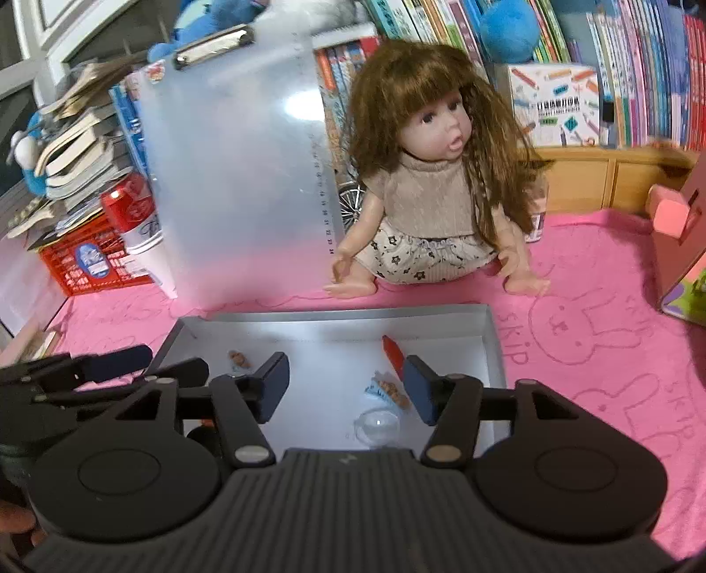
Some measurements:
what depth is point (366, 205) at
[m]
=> 0.329 metres
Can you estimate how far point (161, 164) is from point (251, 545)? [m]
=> 0.410 metres
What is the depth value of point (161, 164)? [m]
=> 0.335 metres
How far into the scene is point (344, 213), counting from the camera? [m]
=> 0.343 metres
